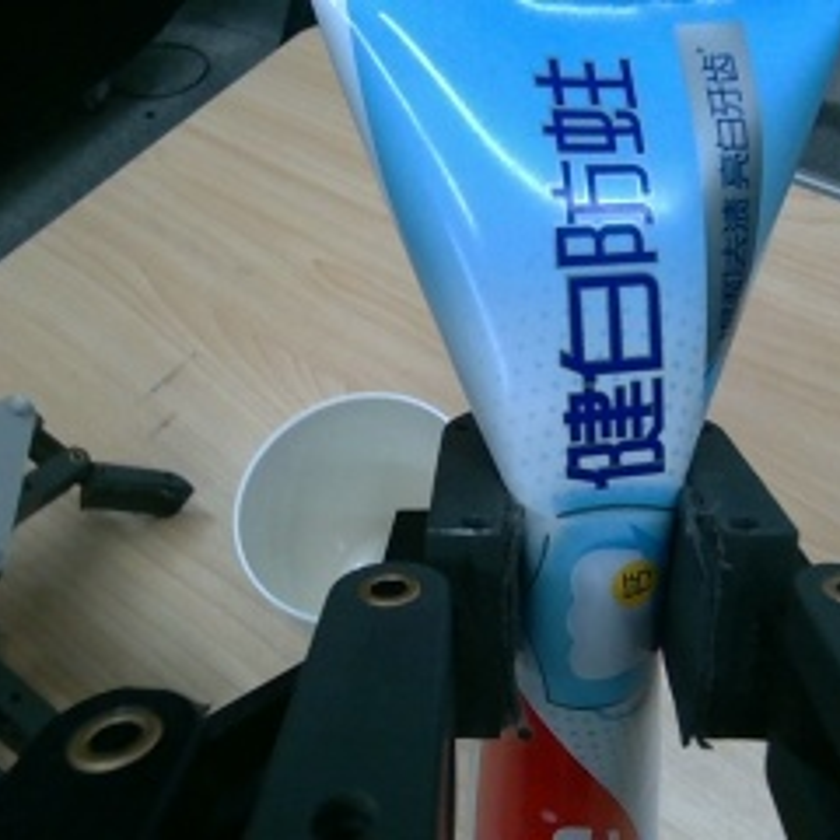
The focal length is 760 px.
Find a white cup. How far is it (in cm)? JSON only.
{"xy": [337, 474], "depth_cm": 26.4}
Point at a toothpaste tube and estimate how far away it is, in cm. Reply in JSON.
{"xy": [586, 127], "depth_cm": 7.3}
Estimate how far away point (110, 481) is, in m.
0.304
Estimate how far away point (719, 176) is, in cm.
7.5
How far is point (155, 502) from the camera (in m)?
0.319
